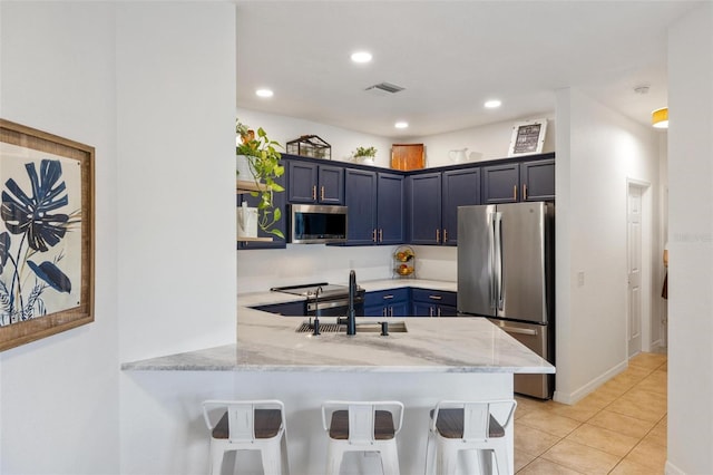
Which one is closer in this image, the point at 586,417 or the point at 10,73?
the point at 10,73

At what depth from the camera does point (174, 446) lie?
2.11 m

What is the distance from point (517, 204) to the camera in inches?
157

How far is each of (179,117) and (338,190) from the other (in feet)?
8.97

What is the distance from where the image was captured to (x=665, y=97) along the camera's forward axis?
399 centimetres

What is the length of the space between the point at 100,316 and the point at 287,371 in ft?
2.67

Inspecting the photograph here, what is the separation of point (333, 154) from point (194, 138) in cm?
314

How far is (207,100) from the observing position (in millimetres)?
2176

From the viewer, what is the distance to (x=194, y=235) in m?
2.14

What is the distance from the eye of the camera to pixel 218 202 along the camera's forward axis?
7.25 ft

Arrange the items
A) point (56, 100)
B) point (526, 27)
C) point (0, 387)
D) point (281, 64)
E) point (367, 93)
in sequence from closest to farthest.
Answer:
point (0, 387) → point (56, 100) → point (526, 27) → point (281, 64) → point (367, 93)

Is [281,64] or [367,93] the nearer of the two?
[281,64]

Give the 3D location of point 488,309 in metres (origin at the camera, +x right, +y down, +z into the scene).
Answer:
(1.24, 0.67, 4.18)

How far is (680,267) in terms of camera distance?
2588 millimetres

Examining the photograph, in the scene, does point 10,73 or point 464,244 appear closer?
point 10,73

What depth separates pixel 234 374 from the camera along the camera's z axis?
2.25m

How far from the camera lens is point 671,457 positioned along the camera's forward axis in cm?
268

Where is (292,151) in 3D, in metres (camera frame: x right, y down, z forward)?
(-0.67, -0.90, 4.64)

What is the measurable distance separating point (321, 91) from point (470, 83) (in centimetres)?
126

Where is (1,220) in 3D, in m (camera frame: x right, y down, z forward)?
(-1.01, -0.05, 1.27)

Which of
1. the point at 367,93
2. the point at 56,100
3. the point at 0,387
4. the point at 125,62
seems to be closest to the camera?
the point at 0,387

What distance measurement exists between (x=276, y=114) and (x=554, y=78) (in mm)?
2611

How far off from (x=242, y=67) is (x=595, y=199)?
130 inches
